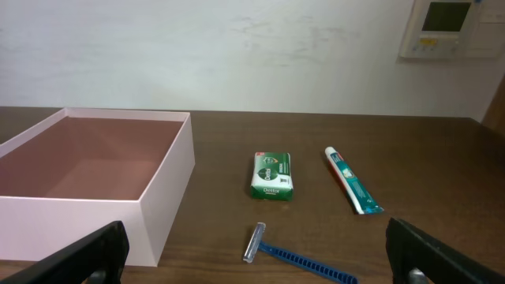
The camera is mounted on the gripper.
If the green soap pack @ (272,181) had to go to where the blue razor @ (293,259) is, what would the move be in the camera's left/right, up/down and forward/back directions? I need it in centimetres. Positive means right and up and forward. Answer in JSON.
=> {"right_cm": 1.6, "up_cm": -7.0, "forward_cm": -7.8}
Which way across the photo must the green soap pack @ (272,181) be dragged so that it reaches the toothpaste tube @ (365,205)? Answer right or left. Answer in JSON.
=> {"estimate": "right"}
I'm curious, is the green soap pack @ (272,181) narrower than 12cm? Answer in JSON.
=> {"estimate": true}
